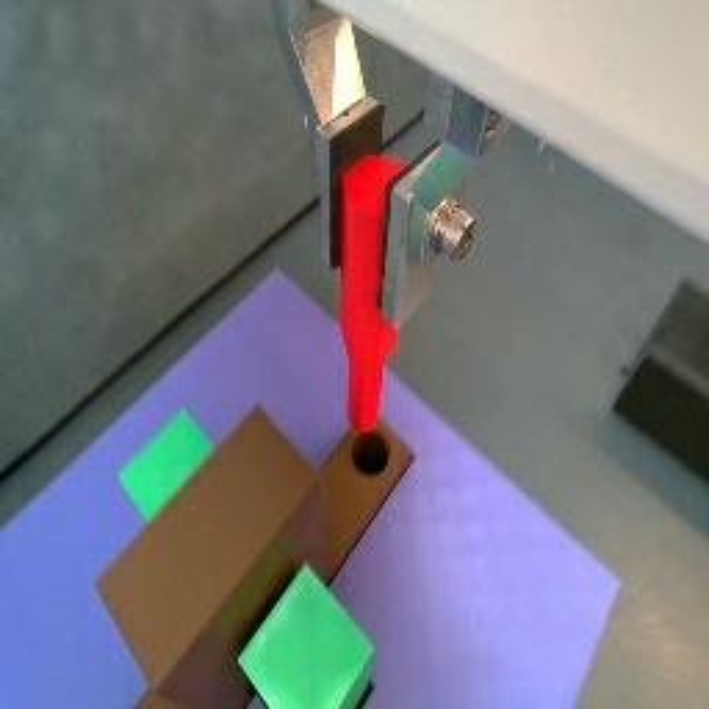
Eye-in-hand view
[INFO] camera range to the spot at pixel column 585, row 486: 0.273 m.
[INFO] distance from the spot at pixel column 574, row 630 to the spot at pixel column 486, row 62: 0.186 m.
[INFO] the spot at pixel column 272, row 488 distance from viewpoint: 0.130 m.
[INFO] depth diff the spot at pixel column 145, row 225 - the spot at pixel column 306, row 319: 0.053 m.
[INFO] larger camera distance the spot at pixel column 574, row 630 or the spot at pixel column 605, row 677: The spot at pixel column 605, row 677.
